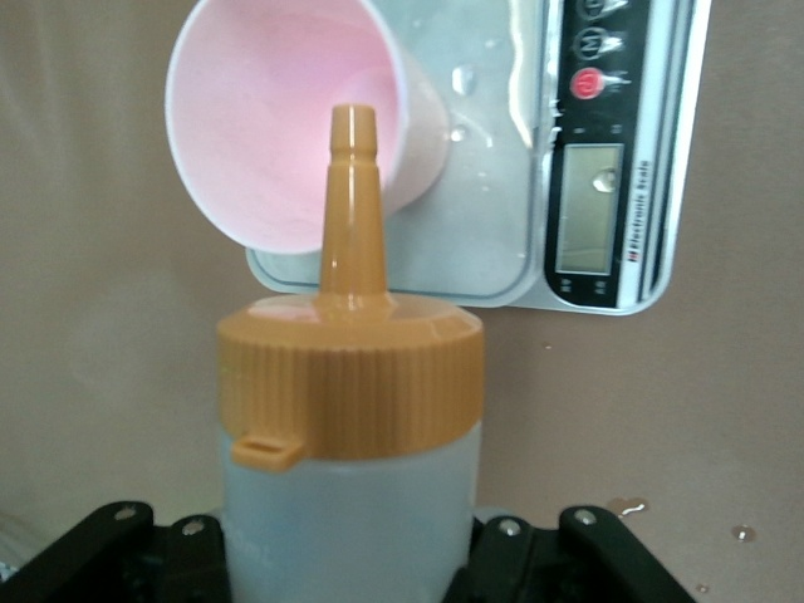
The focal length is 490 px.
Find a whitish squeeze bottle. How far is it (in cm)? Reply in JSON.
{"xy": [353, 504], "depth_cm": 7.5}
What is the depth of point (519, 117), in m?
0.194
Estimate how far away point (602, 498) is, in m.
0.257
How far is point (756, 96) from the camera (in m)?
0.193
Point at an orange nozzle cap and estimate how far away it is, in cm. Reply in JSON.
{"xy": [353, 226], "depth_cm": 9.6}
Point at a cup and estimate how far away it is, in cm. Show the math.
Location: (270, 132)
Edges: (166, 128), (449, 128)
Size in the image = 449 - 166 = 283 px
Real size ~ 10.2 cm
Distance from the camera = focal length * real size / size in the image = 490 * 10.2 / 283 = 17.7 cm
